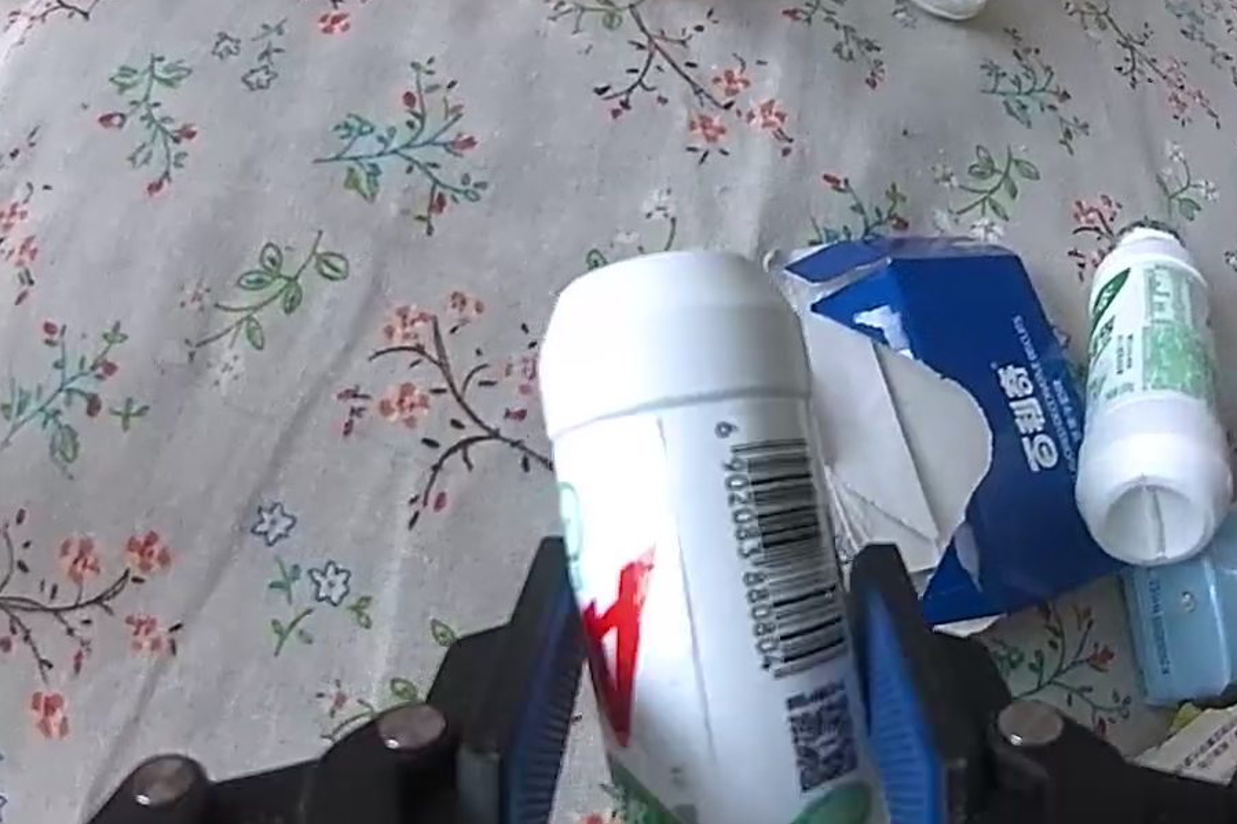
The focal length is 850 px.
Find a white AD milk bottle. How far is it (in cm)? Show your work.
Location: (680, 387)
Edges: (590, 684), (852, 639)
Size in the image = sqrt((852 - 590)^2 + (684 - 639)^2) = 266 px
True size: about 3.3 cm
Depth = focal length * true size / size in the image = 850 * 3.3 / 266 = 10.5 cm
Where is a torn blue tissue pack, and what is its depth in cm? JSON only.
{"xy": [955, 400], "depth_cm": 19.7}
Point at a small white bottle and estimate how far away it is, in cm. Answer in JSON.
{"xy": [1148, 400], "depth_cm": 17.3}
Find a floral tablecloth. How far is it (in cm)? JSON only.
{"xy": [198, 180], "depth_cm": 19.0}
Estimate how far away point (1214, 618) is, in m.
0.171
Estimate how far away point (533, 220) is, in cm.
20.8
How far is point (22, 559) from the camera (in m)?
0.140
